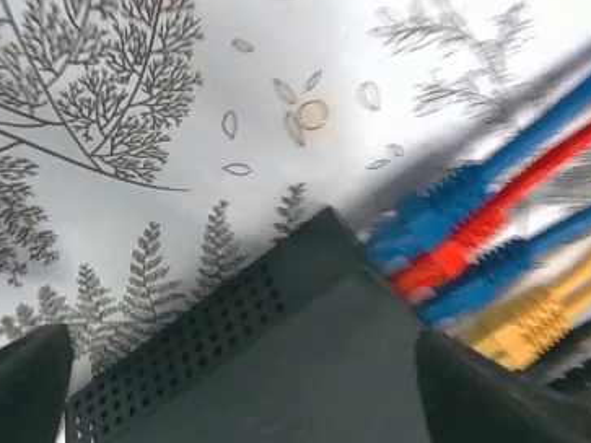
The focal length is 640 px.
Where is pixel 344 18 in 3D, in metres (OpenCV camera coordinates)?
(0.010, -0.043, 0.139)

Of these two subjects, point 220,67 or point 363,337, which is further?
point 363,337

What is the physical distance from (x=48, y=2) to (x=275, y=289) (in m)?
0.083

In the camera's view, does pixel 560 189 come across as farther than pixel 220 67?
Yes

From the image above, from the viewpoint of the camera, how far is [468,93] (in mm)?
160

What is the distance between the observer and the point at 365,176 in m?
0.167

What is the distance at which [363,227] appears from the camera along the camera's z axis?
0.580 ft

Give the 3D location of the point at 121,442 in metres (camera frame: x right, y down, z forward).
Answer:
(-0.047, 0.060, 0.166)

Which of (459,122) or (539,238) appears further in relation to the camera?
(539,238)

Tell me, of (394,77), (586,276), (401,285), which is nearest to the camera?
(394,77)

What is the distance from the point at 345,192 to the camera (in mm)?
168

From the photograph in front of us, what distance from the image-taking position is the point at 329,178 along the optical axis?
0.164 meters

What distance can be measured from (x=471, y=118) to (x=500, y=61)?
0.015m

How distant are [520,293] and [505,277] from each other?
0.020 metres

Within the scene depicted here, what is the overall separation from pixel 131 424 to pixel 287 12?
11.0cm

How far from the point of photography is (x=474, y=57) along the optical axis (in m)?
0.155

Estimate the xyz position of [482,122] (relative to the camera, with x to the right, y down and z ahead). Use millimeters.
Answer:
(47, -25, 167)

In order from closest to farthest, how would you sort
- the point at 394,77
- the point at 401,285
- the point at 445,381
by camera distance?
the point at 445,381 < the point at 394,77 < the point at 401,285

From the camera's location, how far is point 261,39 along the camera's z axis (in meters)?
0.136

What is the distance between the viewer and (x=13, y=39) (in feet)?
0.397

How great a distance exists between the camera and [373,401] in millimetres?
186
